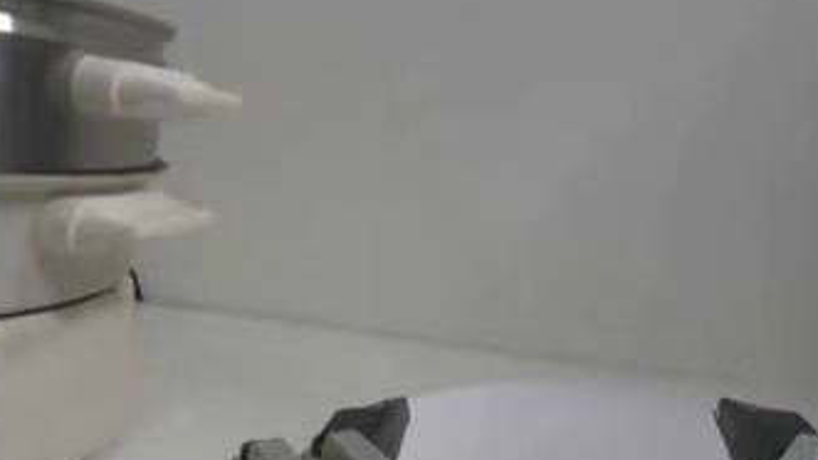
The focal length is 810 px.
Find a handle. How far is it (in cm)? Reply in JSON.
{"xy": [87, 223], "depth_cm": 34.5}
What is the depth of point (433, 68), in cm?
69.7
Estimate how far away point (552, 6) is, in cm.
69.2
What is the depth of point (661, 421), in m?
0.543
